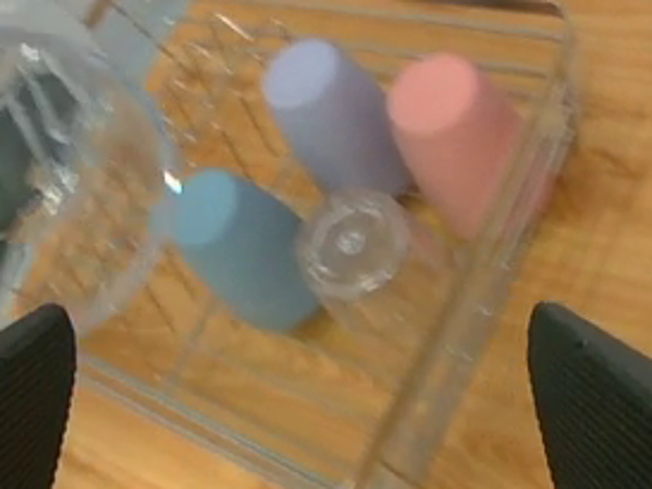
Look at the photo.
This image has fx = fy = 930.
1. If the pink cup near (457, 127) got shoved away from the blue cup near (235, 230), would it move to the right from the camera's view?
yes
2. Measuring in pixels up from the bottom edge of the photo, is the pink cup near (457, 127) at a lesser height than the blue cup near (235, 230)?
no
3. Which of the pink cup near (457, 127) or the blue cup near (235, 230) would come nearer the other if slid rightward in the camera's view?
the blue cup
